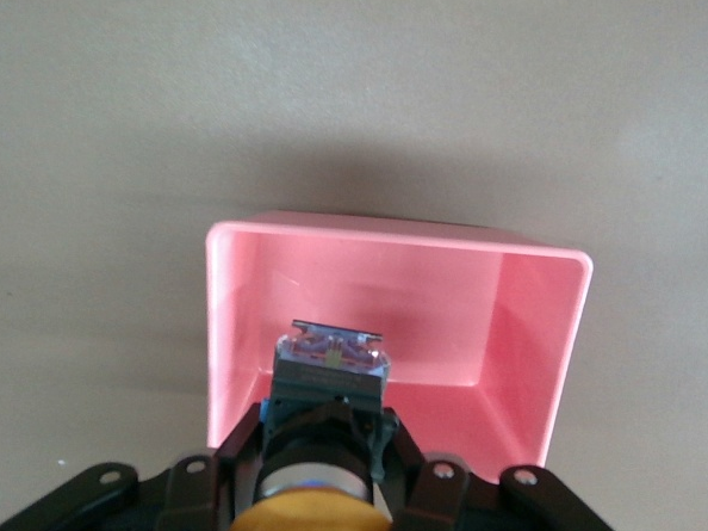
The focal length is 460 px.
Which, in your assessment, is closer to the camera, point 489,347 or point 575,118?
point 575,118

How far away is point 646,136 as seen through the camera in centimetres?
23.1

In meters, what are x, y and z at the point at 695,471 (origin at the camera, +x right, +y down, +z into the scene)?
(0.219, 0.132, 0.292)

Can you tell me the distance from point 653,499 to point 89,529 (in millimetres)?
336

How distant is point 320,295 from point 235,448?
0.411ft

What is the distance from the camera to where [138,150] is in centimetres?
22.3

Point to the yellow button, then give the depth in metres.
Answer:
(318, 518), 0.091 metres

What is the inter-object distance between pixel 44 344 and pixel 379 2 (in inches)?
9.67

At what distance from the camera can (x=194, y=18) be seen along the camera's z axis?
0.208m

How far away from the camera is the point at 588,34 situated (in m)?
0.217

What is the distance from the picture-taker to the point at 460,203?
23.7 cm

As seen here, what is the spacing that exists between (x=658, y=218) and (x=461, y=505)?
0.699 ft

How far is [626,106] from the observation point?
0.745 feet

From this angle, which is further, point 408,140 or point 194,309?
point 194,309

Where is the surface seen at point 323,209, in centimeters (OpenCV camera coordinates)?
(-1.5, -2.8, 23.5)

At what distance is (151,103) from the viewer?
217mm

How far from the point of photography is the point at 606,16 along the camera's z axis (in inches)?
8.45
